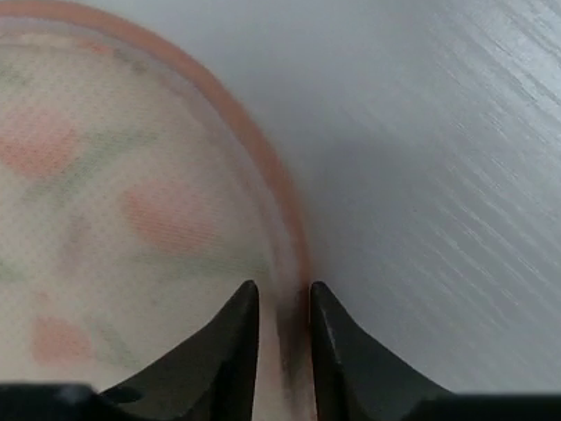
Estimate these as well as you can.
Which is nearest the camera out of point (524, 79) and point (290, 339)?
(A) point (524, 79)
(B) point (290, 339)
A
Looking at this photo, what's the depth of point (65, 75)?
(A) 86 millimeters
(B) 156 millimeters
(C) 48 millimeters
B
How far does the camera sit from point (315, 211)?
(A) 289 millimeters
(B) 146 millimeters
B
